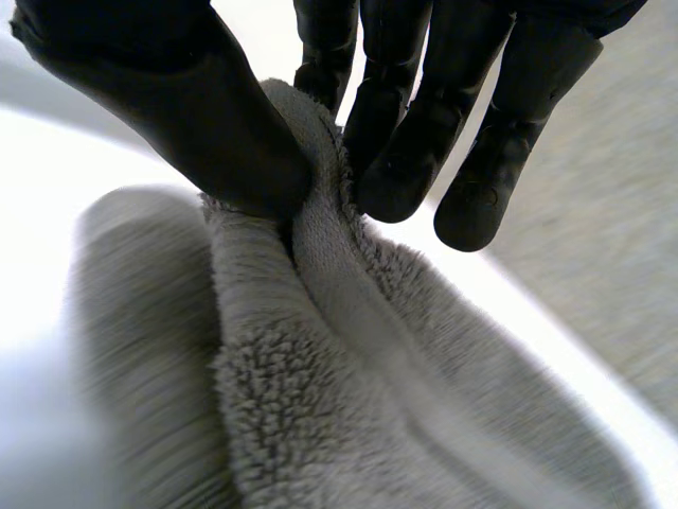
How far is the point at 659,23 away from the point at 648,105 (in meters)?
0.111

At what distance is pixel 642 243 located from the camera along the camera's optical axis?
1.755 feet

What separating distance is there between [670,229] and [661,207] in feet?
0.099

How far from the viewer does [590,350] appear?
0.556 metres

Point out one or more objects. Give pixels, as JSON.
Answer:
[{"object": "towel", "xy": [318, 349]}]

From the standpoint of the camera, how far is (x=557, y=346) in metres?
0.496

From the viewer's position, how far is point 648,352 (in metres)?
0.515

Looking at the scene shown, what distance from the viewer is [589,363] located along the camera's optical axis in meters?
0.510

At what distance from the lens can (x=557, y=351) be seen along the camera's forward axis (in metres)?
0.481

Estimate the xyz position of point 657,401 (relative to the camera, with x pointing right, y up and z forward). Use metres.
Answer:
(0.392, -0.183, 0.503)

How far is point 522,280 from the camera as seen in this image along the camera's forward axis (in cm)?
63.3

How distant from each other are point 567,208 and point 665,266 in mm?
141

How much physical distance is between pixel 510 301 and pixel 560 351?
0.265ft

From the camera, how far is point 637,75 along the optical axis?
1.849 ft

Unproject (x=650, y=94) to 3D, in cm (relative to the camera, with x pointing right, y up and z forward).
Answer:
(42.0, 20.8, 55.0)
